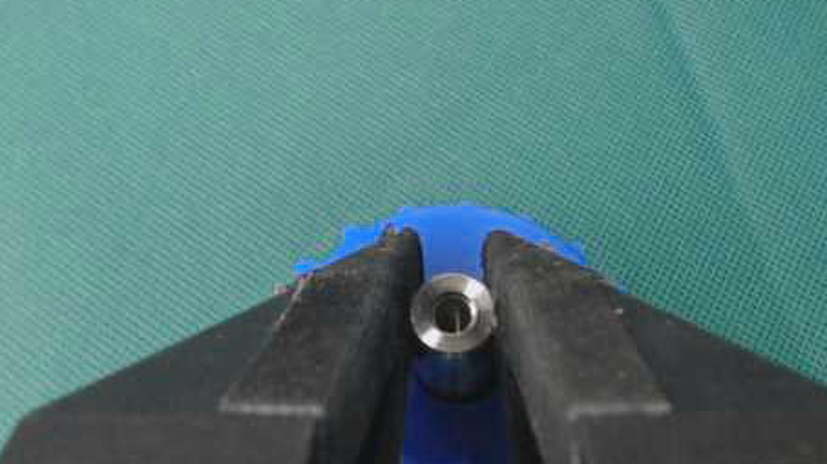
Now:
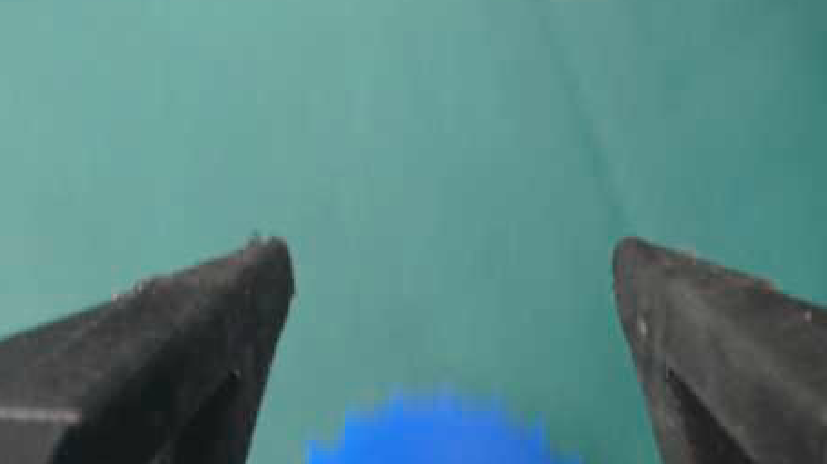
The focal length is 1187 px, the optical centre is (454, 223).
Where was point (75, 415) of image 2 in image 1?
on the gripper
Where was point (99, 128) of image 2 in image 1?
out of view
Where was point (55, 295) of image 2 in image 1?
[2, 97]
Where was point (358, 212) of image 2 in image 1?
[359, 10]
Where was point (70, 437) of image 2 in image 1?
on the gripper
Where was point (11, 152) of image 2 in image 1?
out of view
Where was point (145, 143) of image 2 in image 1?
out of view
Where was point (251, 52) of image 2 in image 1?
out of view
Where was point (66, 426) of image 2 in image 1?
on the gripper
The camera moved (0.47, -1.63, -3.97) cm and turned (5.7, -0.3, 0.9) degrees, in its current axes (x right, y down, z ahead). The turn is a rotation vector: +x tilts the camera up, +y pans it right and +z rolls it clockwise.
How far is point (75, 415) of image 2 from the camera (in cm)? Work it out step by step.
Match in image 1: it moves with the camera, so can't triangulate
Estimated depth ≈ 8.2 cm
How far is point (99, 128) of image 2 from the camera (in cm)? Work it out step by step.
Match in image 1: out of view, so can't triangulate
Estimated depth ≈ 29.7 cm
